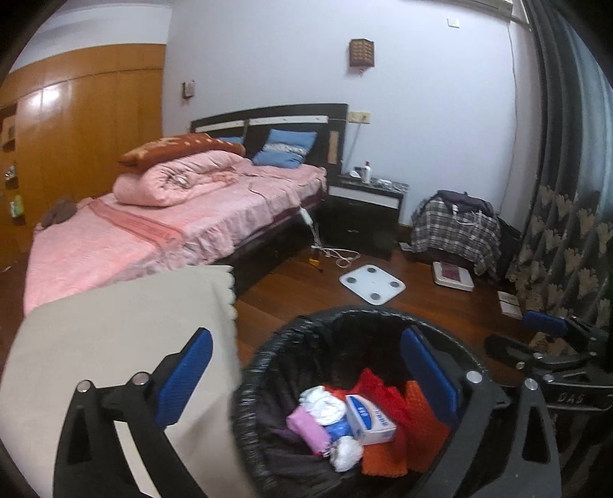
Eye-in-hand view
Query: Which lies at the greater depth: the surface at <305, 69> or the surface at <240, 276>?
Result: the surface at <305, 69>
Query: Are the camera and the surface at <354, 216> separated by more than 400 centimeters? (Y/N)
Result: N
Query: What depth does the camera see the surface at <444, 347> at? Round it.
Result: 30 centimeters
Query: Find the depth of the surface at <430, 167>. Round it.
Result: 141 centimeters
